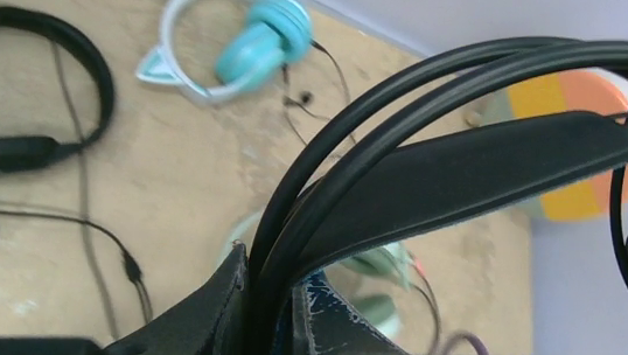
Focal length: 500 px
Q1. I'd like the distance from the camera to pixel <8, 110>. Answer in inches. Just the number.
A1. 19.5

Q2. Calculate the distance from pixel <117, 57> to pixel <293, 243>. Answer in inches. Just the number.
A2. 20.9

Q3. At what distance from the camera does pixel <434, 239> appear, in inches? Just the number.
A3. 31.0

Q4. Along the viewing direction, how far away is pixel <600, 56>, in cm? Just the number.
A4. 11.1

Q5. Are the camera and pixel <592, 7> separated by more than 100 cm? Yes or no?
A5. no

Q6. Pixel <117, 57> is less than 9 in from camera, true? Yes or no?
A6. no

